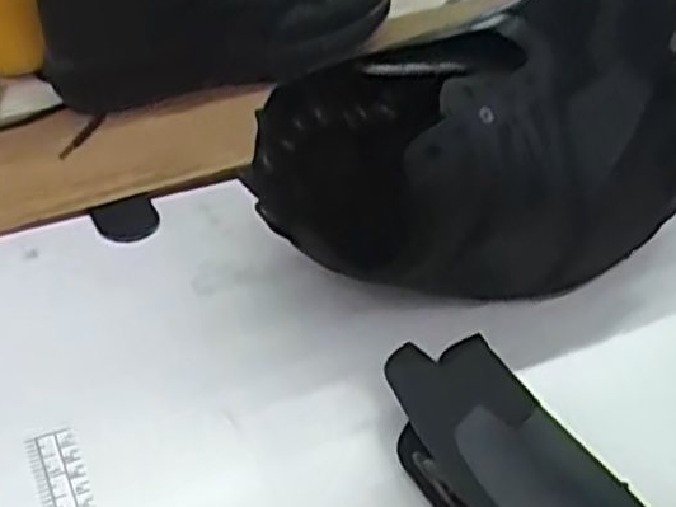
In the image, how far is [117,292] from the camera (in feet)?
1.654

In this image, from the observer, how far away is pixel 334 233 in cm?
45.3

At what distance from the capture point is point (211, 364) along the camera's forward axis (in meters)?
0.466

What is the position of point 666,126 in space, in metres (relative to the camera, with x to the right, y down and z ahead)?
(0.182, -0.070, 0.510)

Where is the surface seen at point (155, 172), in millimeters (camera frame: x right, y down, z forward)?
(-120, -54, 582)

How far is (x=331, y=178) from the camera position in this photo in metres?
0.453

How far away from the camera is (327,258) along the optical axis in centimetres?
46.0

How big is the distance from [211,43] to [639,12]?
33.6 cm

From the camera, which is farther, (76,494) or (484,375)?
(484,375)

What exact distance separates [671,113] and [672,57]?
30mm

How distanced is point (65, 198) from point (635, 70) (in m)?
0.349

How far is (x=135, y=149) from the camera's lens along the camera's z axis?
594 mm

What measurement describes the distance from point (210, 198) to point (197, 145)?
1.73 inches

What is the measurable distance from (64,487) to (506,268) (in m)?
0.251

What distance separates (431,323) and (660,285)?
15.1 cm

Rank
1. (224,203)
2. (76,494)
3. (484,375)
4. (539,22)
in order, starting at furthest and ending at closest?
(224,203) > (539,22) > (484,375) > (76,494)

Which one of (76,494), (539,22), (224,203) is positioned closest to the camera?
(76,494)

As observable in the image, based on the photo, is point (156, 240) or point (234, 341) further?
point (156, 240)

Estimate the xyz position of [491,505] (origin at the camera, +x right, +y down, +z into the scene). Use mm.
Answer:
(67, 110, 388)

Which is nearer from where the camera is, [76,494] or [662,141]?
[76,494]

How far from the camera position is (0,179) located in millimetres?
598

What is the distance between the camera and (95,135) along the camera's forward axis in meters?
0.620

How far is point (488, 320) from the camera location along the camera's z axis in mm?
480
